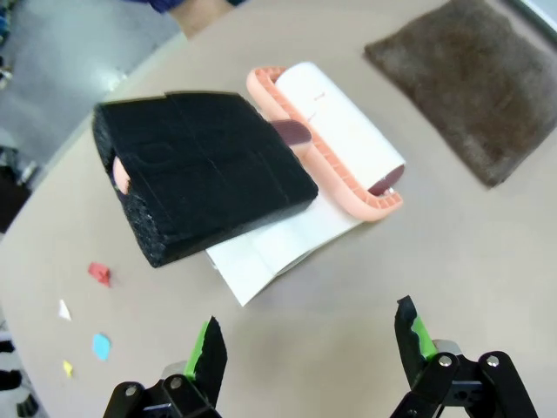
### Assess if the white sheet located at (278, 252) is at a larger distance from the camera than the lint roller located at (340, 131).
Nope.

### Distance of the surface at (217, 111) from the lens?
14.9cm.

### Estimate the camera's range to the folded brown cloth located at (474, 86).
22.6cm.

### Depth-wise, how much farther is the surface at (229, 99) than the black foam block located at (209, 166)?
3.2cm.

### Give the depth of the surface at (286, 150) relative to the camera.
16.0cm.

### Looking at this photo, is the surface at (291, 323) farther from the camera than the surface at (133, 95)?
Nope.

### How far would I have to move to get from the lint roller located at (340, 131) to the white sheet located at (278, 252) in a straight line?
9.0cm.

### The surface at (184, 271) is less than 30cm from camera, true?
Yep.

